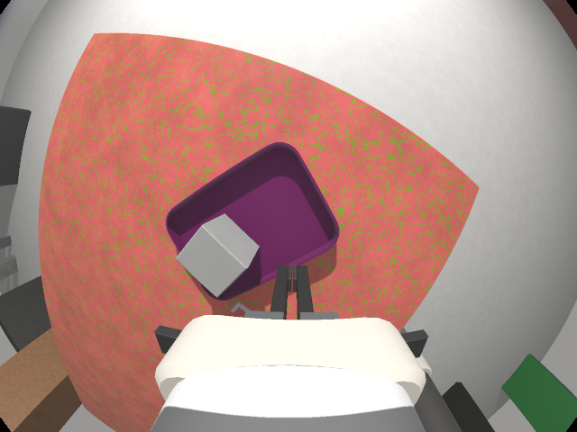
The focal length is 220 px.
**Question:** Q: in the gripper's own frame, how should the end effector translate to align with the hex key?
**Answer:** Move 6.5cm left and 8.5cm down to align with the hex key.

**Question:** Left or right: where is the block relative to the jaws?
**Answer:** Confirmed: left.

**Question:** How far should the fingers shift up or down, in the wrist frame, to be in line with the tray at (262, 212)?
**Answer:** 3.1cm up.

